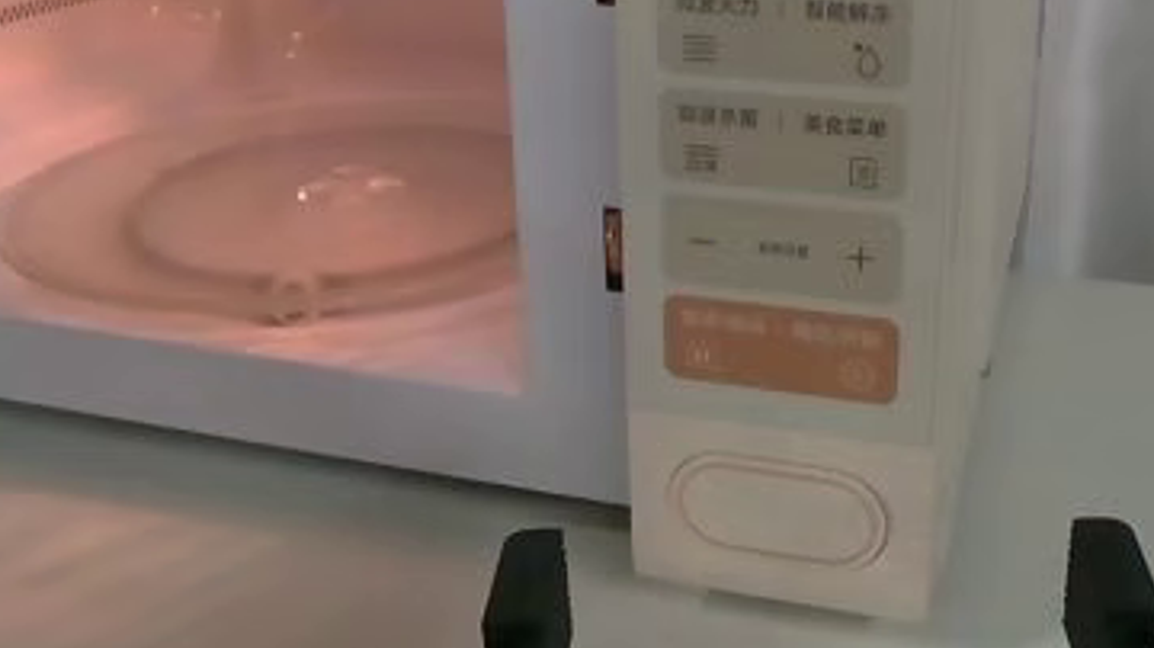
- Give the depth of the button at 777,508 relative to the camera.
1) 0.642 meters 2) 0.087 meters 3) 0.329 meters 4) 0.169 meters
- 3
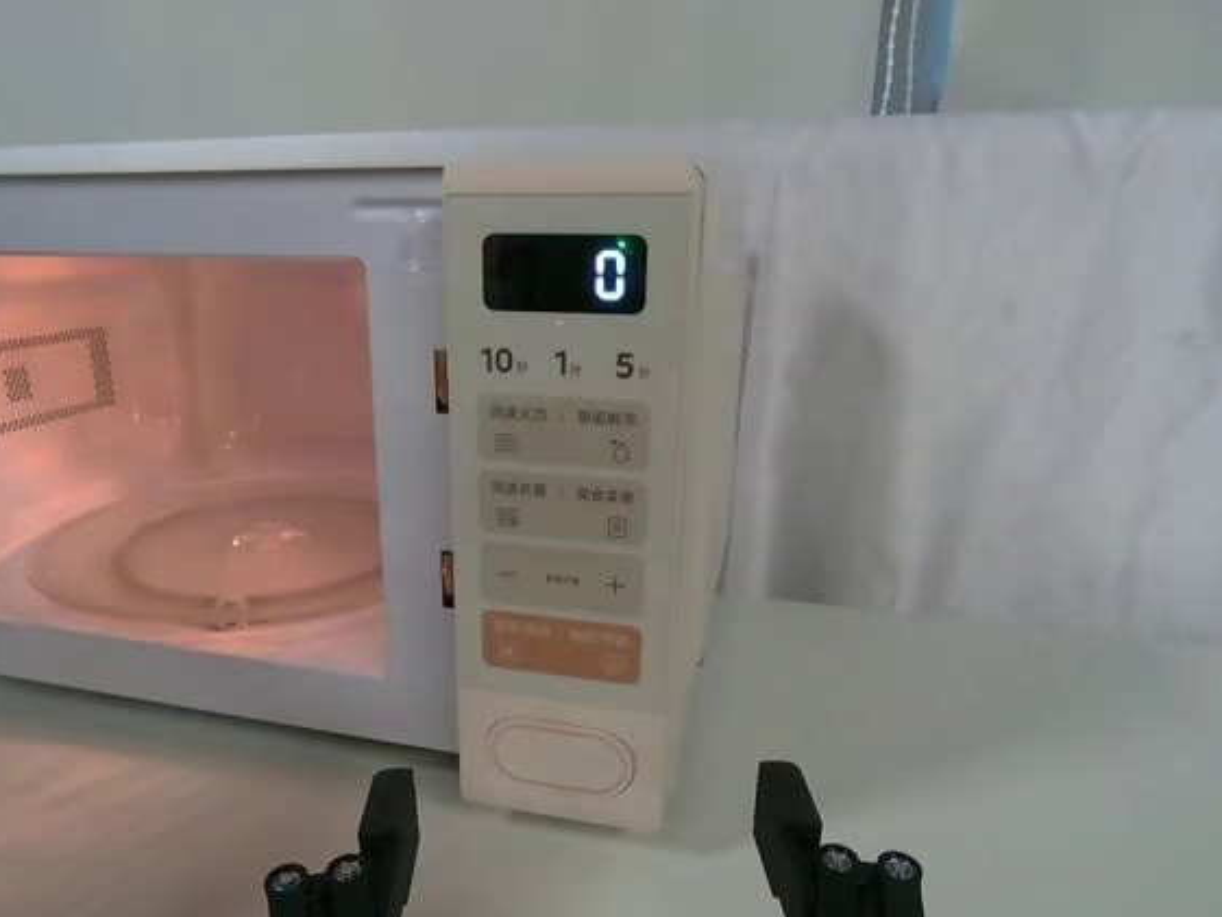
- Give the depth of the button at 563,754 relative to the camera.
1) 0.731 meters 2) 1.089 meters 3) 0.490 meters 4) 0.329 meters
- 4
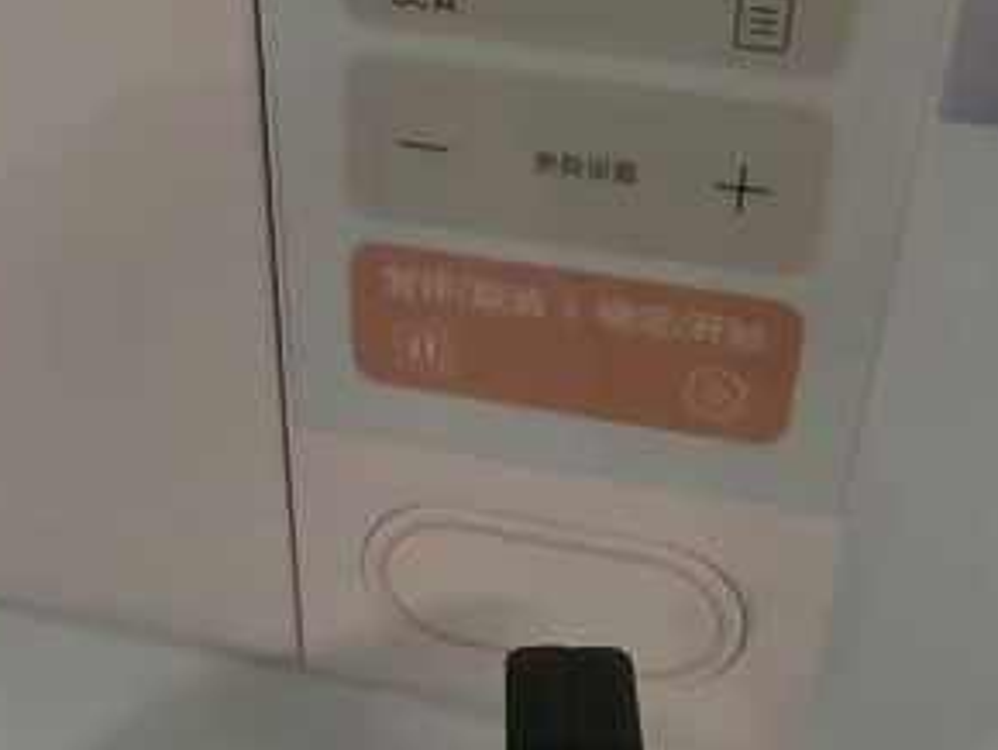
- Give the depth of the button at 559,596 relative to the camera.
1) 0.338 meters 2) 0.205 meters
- 2
